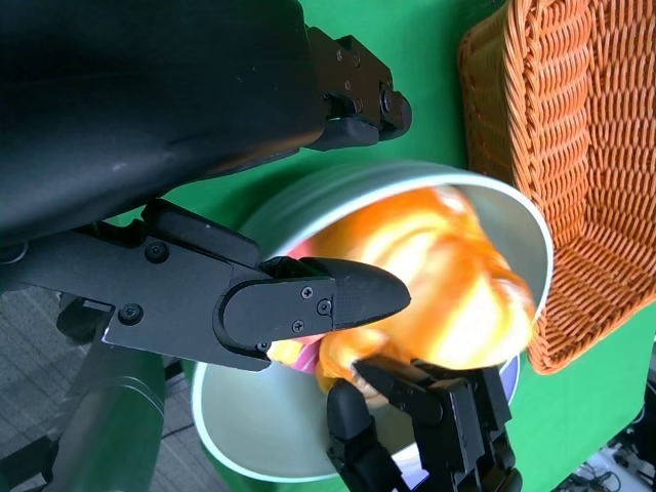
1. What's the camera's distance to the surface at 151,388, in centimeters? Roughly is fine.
It's about 46 cm away.
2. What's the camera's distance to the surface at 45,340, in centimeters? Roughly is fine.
It's about 89 cm away.
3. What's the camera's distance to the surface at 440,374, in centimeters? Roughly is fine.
It's about 21 cm away.
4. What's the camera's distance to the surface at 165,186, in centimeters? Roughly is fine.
It's about 8 cm away.
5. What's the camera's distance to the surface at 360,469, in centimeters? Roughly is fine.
It's about 25 cm away.
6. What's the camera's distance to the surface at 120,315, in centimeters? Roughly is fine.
It's about 10 cm away.
